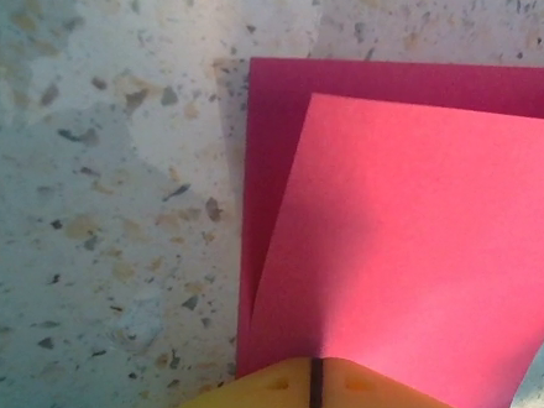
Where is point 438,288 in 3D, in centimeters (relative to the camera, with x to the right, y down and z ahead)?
(3.5, 1.8, 9.9)

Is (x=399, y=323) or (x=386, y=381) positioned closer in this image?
(x=386, y=381)

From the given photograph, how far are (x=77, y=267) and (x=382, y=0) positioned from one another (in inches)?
2.23

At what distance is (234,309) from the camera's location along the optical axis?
78 mm

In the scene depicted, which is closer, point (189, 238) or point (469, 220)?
point (189, 238)

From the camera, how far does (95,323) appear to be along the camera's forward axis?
66mm

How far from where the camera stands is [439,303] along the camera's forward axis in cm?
10.2

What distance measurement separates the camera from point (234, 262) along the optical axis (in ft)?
0.244

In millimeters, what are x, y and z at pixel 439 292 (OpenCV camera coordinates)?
(36, 19, 100)

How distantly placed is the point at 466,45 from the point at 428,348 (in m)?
0.067

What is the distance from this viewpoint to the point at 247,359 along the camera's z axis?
0.083 meters

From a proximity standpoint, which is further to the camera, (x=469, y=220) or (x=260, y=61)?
(x=469, y=220)

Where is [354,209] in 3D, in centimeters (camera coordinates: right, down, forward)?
(1.3, 0.1, 7.8)

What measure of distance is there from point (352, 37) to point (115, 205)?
41mm

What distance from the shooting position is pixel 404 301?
0.314ft

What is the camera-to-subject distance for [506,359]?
13.1cm

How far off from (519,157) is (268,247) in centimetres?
5.2

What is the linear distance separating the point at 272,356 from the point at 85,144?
49 millimetres

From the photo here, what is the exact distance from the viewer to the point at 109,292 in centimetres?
6.6

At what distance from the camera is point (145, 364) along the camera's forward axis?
0.073 m
